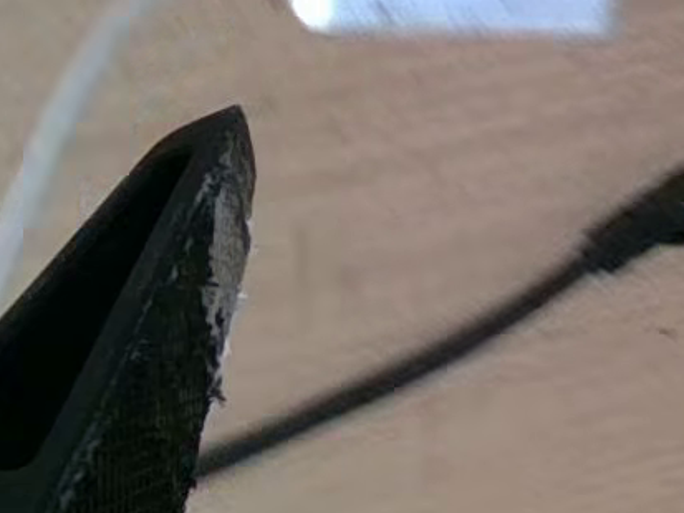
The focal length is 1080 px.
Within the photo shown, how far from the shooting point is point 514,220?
0.742 ft

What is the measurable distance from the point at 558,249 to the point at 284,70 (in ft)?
0.23

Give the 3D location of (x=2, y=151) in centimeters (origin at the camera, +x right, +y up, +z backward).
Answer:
(-6.0, 1.9, -20.8)

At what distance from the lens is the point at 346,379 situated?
0.784 feet

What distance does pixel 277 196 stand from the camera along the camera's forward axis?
21.8 centimetres

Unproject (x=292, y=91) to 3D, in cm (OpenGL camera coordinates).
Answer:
(-0.9, 3.1, -20.8)

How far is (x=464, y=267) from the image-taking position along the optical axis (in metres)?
0.23

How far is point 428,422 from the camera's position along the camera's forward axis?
248mm

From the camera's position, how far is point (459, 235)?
0.23 metres

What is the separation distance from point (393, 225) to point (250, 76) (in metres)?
0.04

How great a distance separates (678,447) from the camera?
10.23 inches

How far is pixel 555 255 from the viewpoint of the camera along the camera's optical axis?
0.23m

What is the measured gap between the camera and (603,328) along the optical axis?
0.24 metres

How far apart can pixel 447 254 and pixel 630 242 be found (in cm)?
4.0

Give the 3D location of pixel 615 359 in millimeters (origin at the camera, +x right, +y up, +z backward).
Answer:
(64, -24, -246)

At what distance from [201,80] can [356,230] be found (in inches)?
1.71

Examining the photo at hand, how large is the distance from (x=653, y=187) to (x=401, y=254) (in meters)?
0.06

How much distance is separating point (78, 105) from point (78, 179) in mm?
15
